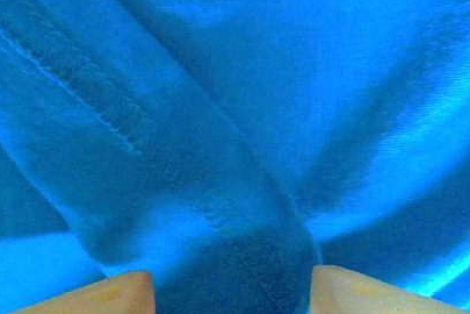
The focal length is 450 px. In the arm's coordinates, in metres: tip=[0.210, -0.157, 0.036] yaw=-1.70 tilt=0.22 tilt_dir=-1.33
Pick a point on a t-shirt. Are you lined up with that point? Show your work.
T-shirt: pixel (232, 287)
Going straight down, the gripper lands at: (224, 262)
Offset right in the image ≈ 0.002 m
Offset up in the image ≈ -0.008 m
Image right, in the arm's axes = (cos(yaw), sin(yaw)) = (cos(-1.70), sin(-1.70)) = (-0.129, -0.992)
Image up, in the arm's axes = (-sin(yaw), cos(yaw)) = (0.992, -0.129)
Move = offset right × image right + offset up × image up = 0.002 × (-0.129, -0.992) + (-0.008) × (0.992, -0.129) = (-0.008, -0.001) m
New position = tip + move = (0.210, -0.157) + (-0.008, -0.001) = (0.202, -0.158) m
Length of the move = √((-0.008)² + (-0.001)²) = 0.008 m
Lined up (within 0.02 m)? 0.008 < 0.02, so yes
